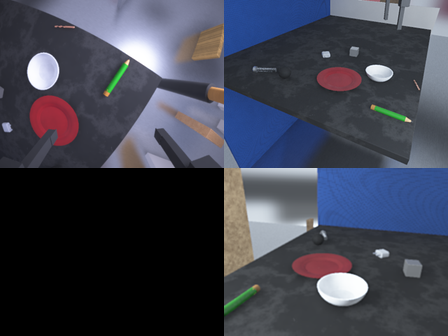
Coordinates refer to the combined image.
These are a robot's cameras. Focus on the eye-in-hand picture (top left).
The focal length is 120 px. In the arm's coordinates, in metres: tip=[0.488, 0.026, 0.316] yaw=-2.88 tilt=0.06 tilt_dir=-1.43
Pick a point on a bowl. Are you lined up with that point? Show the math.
Bowl: pixel (43, 71)
Where the gripper would land: (104, 91)
Offset right in the picture ≈ -0.221 m
Offset up in the picture ≈ 0.072 m
Picture right, in the arm's axes = (cos(yaw), sin(yaw)) = (cos(-2.88), sin(-2.88)) = (-0.966, -0.259)
Picture up, in the arm's axes = (-sin(yaw), cos(yaw)) = (0.259, -0.966)
Move = offset right · picture right + offset up · picture up = -0.221 · (-0.966, -0.259) + 0.072 · (0.259, -0.966) = (0.232, -0.012) m
New position = tip + move = (0.488, 0.026) + (0.232, -0.012) = (0.720, 0.014) m
Length of the move = √(0.232² + (-0.012)²) = 0.232 m
Lined up (within 0.02 m)? 0.232 ≥ 0.02, so no
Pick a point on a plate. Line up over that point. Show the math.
Plate: pixel (53, 118)
Where the gripper would land: (104, 91)
Offset right in the picture ≈ -0.191 m
Offset up in the picture ≈ -0.104 m
Picture right, in the arm's axes = (cos(yaw), sin(yaw)) = (cos(-2.88), sin(-2.88)) = (-0.966, -0.259)
Picture up, in the arm's axes = (-sin(yaw), cos(yaw)) = (0.259, -0.966)
Move = offset right · picture right + offset up · picture up = -0.191 · (-0.966, -0.259) + (-0.104) · (0.259, -0.966) = (0.158, 0.150) m
New position = tip + move = (0.488, 0.026) + (0.158, 0.150) = (0.646, 0.176) m
Length of the move = √(0.158² + 0.150²) = 0.218 m
Lined up to begin with (within 0.02 m)? 0.218 ≥ 0.02, so no
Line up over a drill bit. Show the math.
Drill bit: pixel (65, 26)
Where the gripper would land: (104, 91)
Offset right in the picture ≈ -0.137 m
Offset up in the picture ≈ 0.228 m
Picture right, in the arm's axes = (cos(yaw), sin(yaw)) = (cos(-2.88), sin(-2.88)) = (-0.966, -0.259)
Picture up, in the arm's axes = (-sin(yaw), cos(yaw)) = (0.259, -0.966)
Move = offset right · picture right + offset up · picture up = -0.137 · (-0.966, -0.259) + 0.228 · (0.259, -0.966) = (0.191, -0.185) m
New position = tip + move = (0.488, 0.026) + (0.191, -0.185) = (0.679, -0.159) m
Length of the move = √(0.191² + (-0.185)²) = 0.266 m
Lined up to begin with (within 0.02 m)? 0.266 ≥ 0.02, so no
